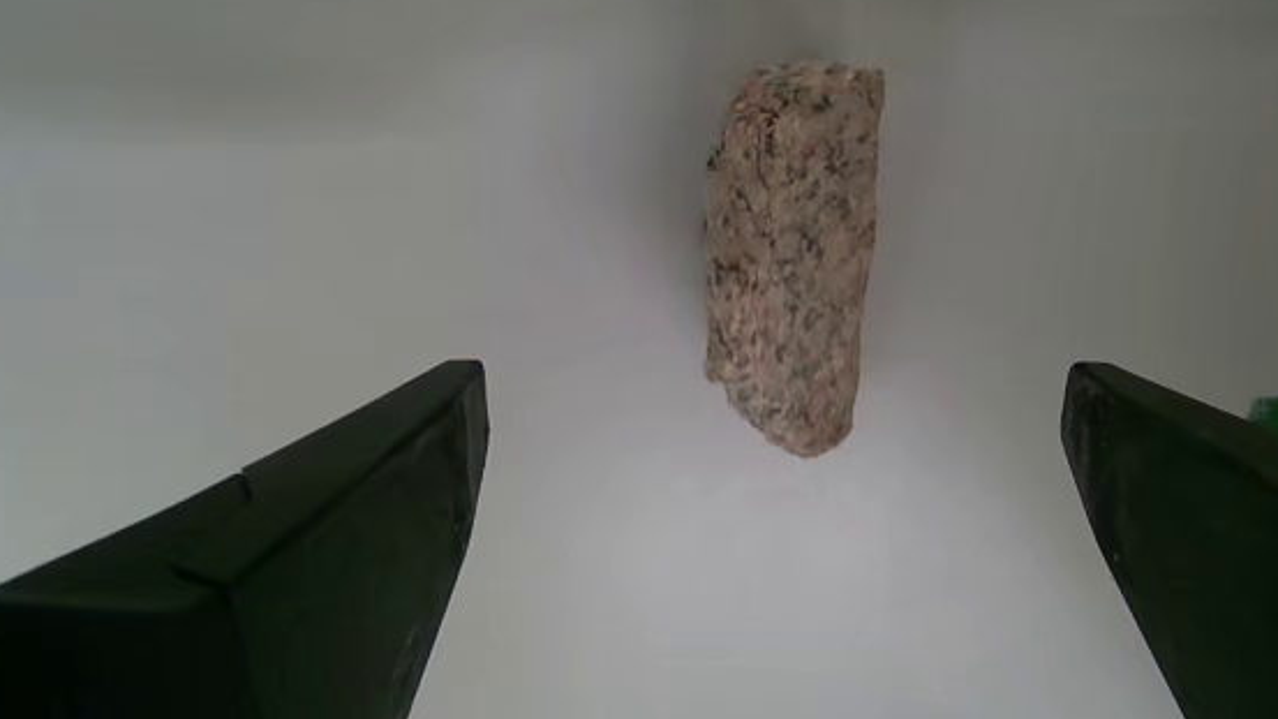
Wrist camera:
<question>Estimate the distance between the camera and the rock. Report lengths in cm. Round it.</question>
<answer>13 cm or so.</answer>
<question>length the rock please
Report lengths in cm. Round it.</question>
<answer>6 cm, roughly.</answer>
